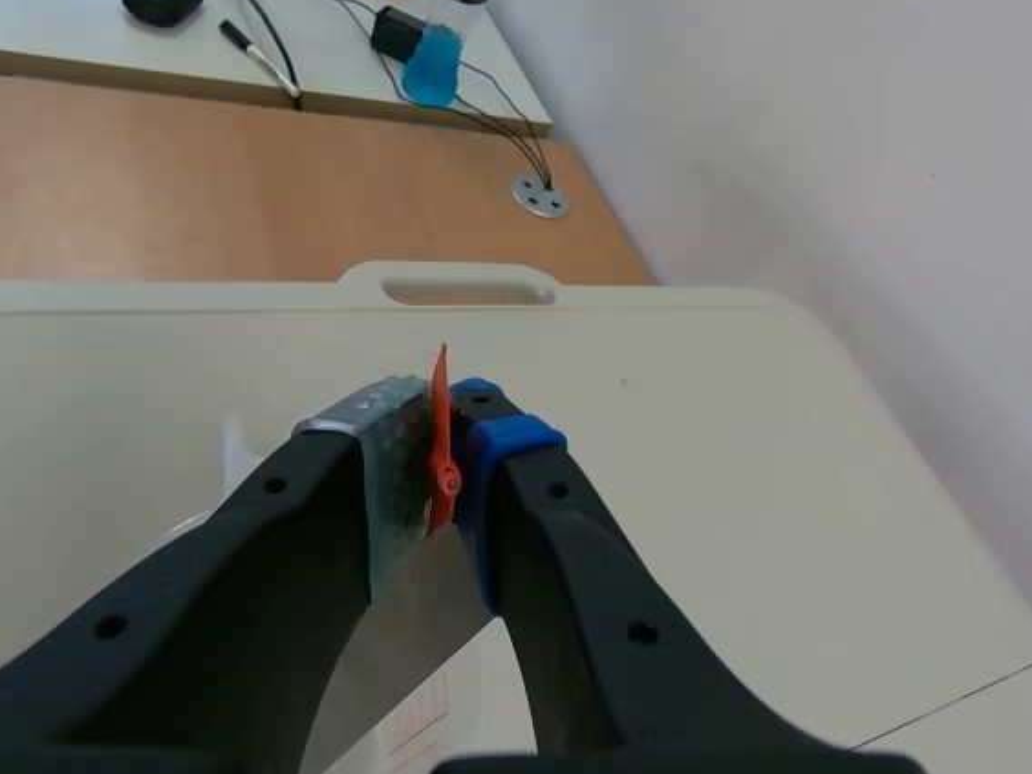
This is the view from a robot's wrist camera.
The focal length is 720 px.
Q: In the real world, how long is the blue liquid? (in cm)
A: approximately 8.8 centimetres
Q: I'm curious how wide the blue liquid is. (in cm)
A: approximately 6.2 centimetres
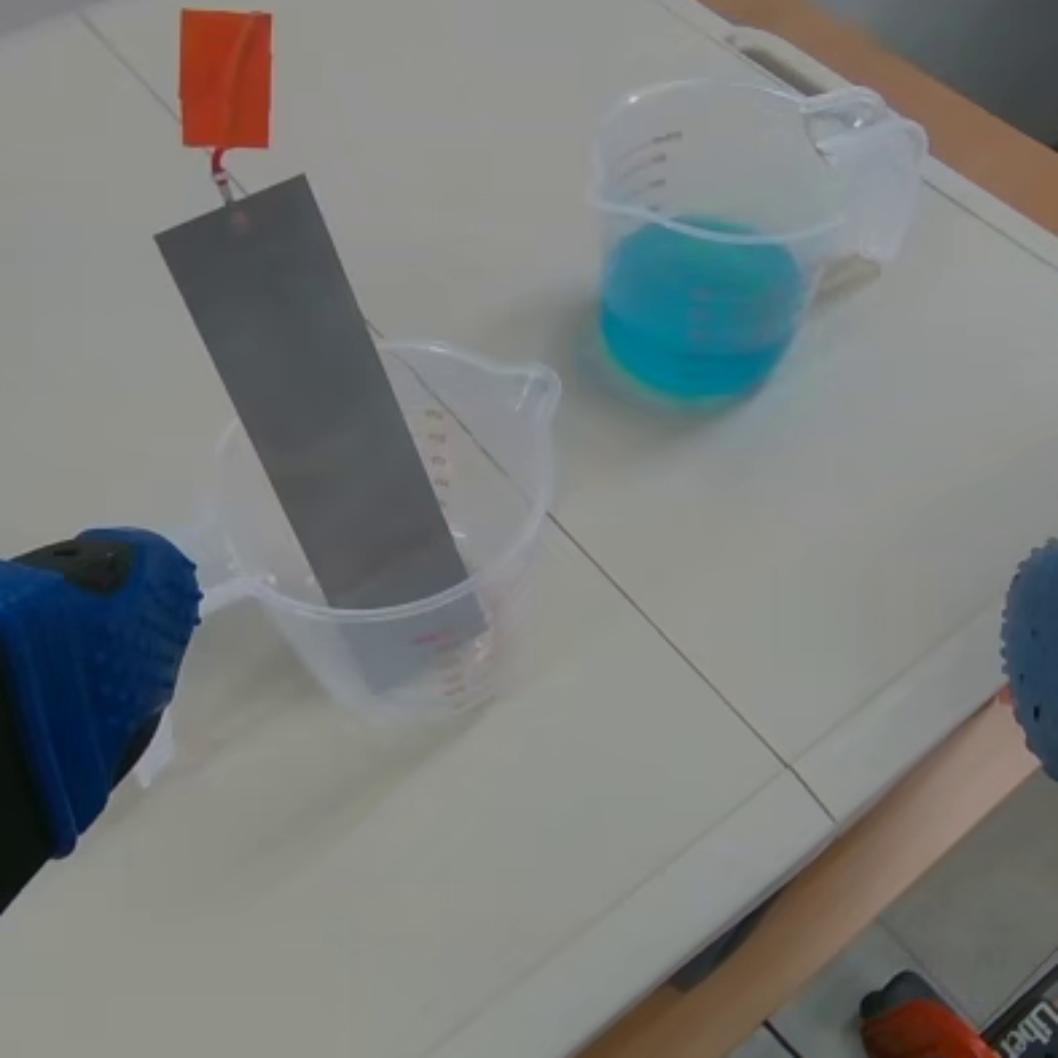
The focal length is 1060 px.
Q: I'm curious how wide the blue solution is. (in cm)
A: approximately 7.1 centimetres
